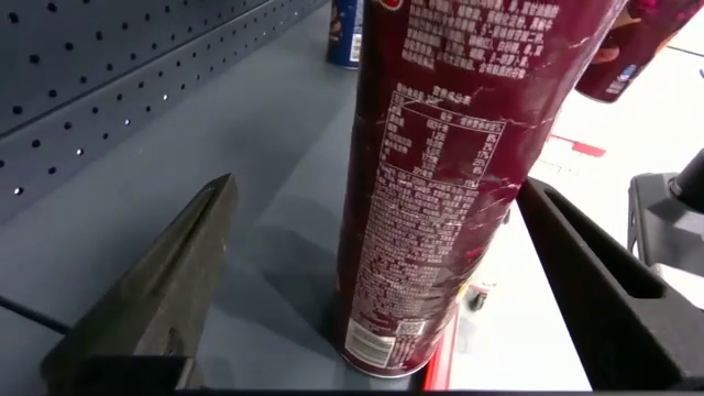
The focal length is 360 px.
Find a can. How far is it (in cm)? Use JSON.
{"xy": [475, 64], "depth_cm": 8.8}
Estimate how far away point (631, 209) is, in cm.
49.6
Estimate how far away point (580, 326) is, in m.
0.09
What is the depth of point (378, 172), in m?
0.12
